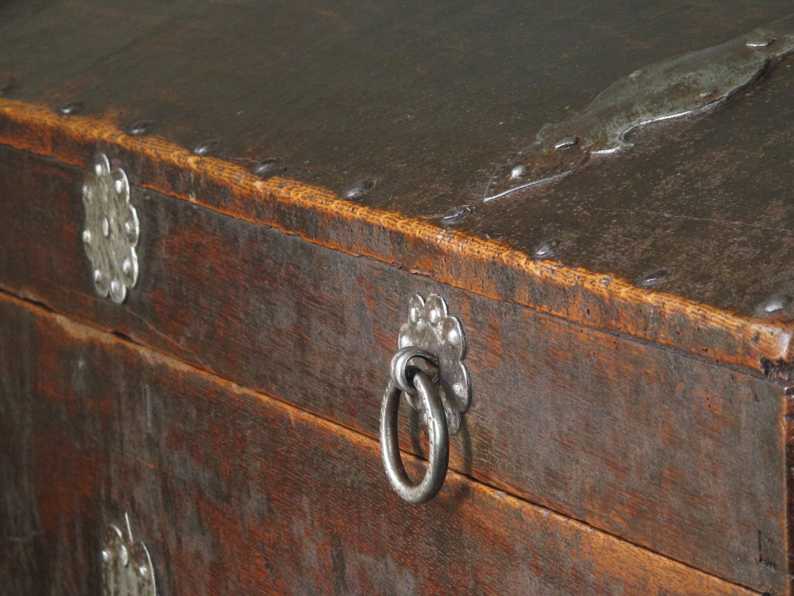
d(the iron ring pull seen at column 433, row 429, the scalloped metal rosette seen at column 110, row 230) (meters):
0.16
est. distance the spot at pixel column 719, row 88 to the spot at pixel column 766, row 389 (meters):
0.10
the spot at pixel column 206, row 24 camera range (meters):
0.55
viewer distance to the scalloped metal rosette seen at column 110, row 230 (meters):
0.50
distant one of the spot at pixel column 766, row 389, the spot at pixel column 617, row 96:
spot at pixel column 617, row 96
